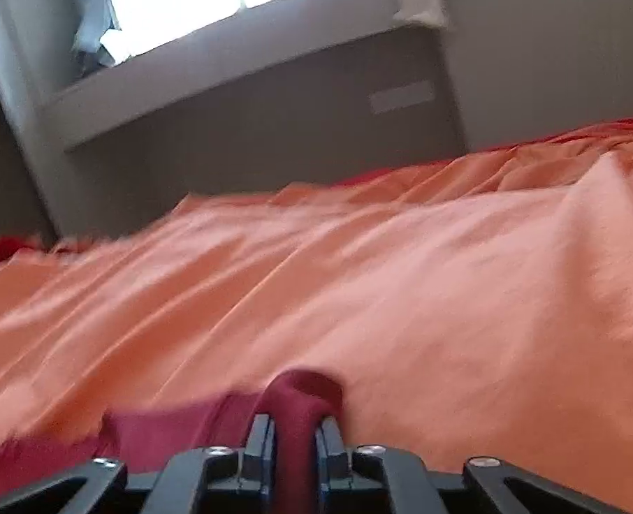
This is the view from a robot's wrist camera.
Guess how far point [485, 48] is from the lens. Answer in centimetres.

Close to 135.1 cm.

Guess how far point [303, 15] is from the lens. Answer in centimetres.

Close to 142.1 cm.

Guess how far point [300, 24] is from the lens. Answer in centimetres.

Close to 143.3 cm.

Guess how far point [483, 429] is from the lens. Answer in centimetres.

Close to 14.1 cm.

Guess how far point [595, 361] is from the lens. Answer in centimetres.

Close to 14.1 cm.

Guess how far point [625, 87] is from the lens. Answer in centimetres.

Close to 130.4 cm.

